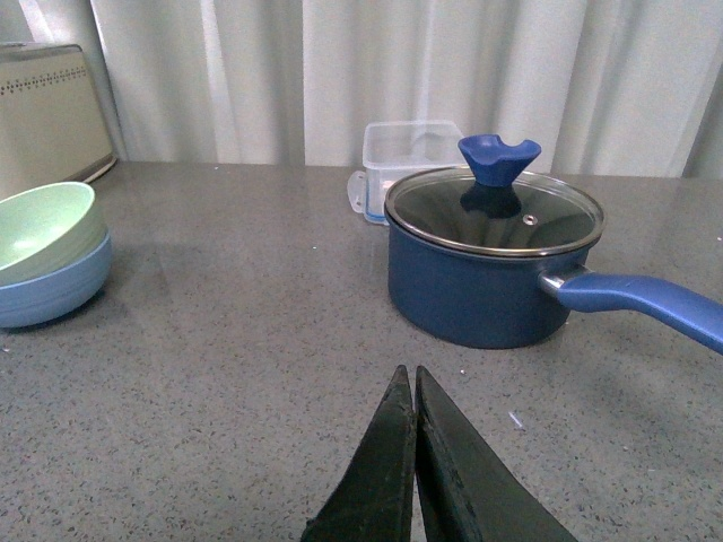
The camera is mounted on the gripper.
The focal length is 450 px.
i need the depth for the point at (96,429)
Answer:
Close to 281 mm.
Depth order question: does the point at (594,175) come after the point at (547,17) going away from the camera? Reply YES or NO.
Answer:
YES
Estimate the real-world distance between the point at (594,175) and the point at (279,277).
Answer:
They're about 535 mm apart.
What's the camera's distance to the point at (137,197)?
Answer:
It's roughly 625 mm from the lens.
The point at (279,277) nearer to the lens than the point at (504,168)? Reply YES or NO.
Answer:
NO
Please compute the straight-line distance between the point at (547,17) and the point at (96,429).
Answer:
About 669 mm, straight-line.
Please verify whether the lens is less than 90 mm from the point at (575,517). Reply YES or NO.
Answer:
NO
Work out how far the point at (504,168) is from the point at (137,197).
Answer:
About 516 mm apart.
